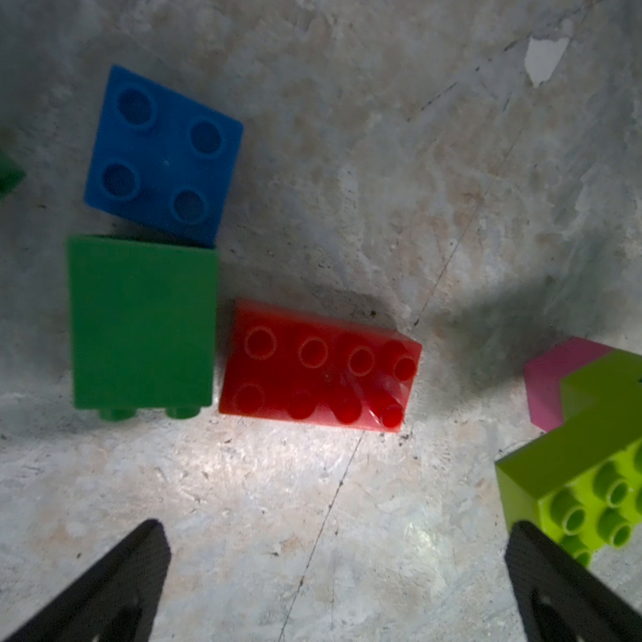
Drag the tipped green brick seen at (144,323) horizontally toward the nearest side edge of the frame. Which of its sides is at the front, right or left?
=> Left.
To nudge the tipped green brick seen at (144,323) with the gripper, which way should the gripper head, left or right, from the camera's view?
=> Left.
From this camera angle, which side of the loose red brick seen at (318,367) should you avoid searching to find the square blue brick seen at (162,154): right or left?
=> Right.
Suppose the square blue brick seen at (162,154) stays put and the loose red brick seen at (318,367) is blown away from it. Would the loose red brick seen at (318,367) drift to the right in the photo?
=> Yes.
